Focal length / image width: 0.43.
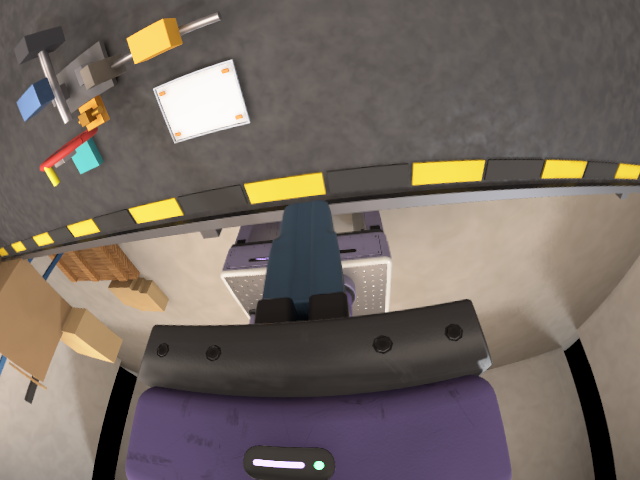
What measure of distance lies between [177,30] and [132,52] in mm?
95

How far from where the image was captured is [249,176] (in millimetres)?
725

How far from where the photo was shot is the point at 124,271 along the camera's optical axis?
2299mm

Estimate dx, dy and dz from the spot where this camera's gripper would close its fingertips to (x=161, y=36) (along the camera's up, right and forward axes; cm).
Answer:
(35.6, -27.7, 19.8)

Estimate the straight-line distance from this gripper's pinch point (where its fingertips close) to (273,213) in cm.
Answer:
67.0

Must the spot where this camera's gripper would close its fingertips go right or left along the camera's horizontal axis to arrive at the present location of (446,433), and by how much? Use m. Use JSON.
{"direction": "right", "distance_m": 0.029}

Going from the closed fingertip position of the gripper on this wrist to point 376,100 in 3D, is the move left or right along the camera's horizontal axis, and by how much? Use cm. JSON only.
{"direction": "right", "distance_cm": 13.5}

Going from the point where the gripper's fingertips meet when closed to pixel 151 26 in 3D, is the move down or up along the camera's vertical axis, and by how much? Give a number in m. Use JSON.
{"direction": "up", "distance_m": 0.375}

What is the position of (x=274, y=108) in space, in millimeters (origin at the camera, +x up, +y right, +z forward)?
(313, -108, 592)

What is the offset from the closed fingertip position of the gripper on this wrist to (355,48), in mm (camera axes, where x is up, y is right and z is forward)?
(412, 80, 357)

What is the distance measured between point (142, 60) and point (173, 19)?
0.317 ft

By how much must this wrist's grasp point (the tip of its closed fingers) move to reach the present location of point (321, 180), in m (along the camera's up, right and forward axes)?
(0.157, 0.007, 0.591)

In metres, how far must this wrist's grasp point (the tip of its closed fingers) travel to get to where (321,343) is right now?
0.075

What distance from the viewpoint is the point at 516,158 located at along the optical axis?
0.640m

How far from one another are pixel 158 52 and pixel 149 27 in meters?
0.055

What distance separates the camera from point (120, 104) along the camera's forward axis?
545 mm

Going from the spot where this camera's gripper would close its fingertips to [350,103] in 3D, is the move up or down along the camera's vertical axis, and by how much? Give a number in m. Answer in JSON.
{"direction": "up", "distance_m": 0.316}

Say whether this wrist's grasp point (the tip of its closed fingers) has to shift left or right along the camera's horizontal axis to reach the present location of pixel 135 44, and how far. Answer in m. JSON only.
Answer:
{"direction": "left", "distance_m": 0.338}

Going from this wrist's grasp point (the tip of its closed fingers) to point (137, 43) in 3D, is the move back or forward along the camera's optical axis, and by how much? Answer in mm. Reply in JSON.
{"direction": "forward", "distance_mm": 198}

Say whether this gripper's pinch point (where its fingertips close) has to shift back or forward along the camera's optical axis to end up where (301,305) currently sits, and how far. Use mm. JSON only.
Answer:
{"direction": "back", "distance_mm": 49}
